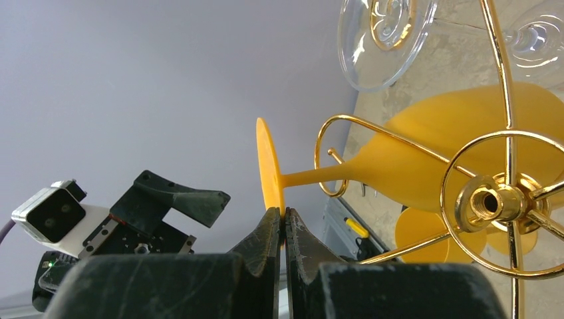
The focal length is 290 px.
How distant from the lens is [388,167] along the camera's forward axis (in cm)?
16.0

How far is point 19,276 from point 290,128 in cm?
73.4

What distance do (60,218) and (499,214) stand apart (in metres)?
0.345

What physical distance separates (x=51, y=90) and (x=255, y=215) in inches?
21.18

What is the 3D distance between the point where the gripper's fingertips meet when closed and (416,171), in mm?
76

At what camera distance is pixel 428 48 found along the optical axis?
1.754ft

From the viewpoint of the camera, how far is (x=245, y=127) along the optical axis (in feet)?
2.302

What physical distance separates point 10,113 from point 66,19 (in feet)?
0.695

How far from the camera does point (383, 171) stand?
16.1 cm

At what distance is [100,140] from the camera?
2.005 ft

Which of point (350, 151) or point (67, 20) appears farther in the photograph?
point (350, 151)

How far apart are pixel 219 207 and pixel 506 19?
1.551 feet

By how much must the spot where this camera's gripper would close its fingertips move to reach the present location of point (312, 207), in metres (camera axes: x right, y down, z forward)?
(0.078, 0.109, 0.734)

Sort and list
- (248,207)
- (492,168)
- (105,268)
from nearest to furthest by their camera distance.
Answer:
(105,268) → (492,168) → (248,207)

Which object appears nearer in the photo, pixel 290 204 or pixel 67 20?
pixel 67 20

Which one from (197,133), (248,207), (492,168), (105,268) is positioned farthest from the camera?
(248,207)

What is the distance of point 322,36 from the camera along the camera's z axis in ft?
2.181

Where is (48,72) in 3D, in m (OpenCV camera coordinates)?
(-0.448, -0.170, 0.535)

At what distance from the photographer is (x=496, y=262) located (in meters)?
0.420

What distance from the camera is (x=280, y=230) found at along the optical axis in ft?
0.377

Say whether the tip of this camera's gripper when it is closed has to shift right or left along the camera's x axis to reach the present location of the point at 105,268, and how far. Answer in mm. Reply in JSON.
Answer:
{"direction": "left", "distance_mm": 19}

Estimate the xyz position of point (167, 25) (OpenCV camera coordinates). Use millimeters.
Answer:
(-234, -270, 561)

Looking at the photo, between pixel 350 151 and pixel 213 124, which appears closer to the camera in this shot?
pixel 213 124

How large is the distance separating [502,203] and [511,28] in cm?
43.2

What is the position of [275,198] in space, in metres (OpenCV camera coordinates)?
(-0.006, 0.017, 0.141)

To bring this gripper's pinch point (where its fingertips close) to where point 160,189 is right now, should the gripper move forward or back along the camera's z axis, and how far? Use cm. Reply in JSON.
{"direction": "forward", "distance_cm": 16.5}

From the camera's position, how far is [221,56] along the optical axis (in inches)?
24.27
